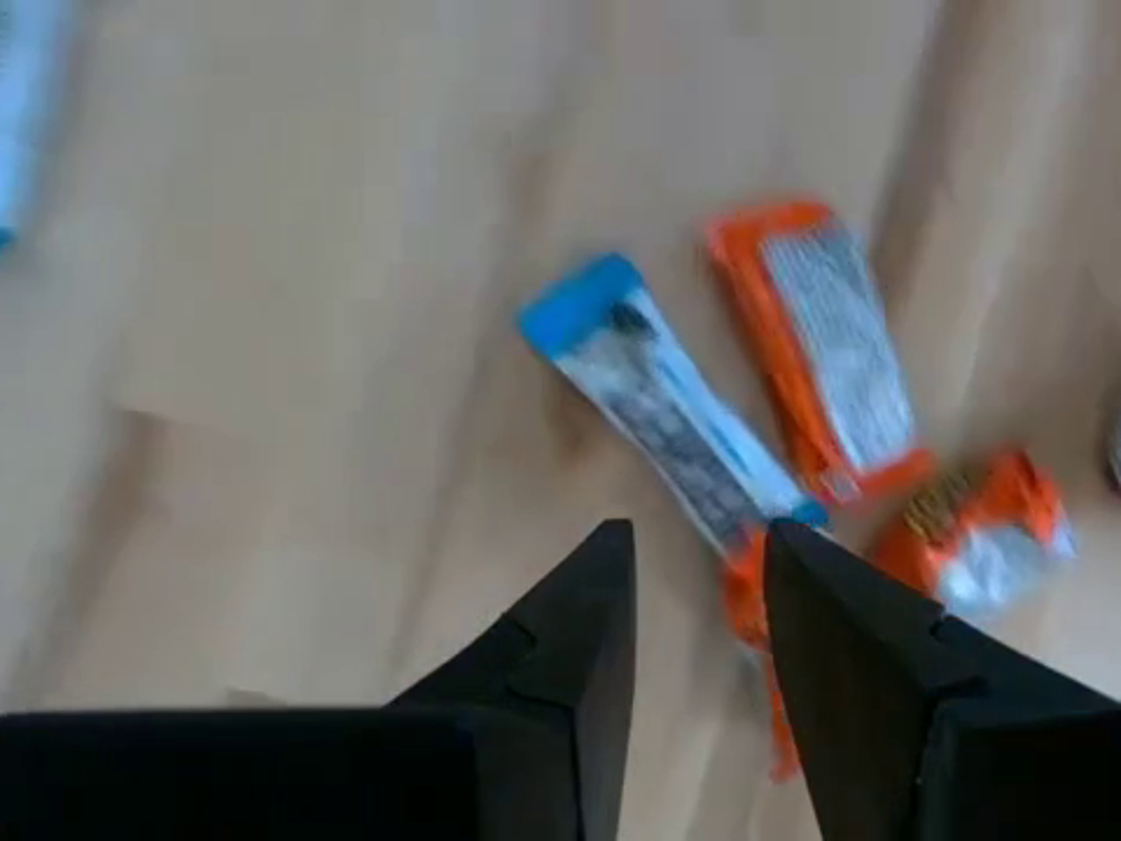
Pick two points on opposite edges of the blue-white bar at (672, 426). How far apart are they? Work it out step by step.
True size ≈ 8.5 cm
Edge pixels: (562, 278), (753, 534)
Size in the image = √((753 - 562)² + (534 - 278)²) = 319 px
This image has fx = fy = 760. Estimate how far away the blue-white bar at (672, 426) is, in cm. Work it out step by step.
Distance from the camera = focal length · true size / size in the image = 760 · 8.5 / 319 = 20.3 cm
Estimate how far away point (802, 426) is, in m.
0.208
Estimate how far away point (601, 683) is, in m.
0.069
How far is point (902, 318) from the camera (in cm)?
21.9
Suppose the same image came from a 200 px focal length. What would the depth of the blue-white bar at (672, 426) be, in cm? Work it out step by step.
Distance from the camera = focal length · true size / size in the image = 200 · 8.5 / 319 = 5.3 cm
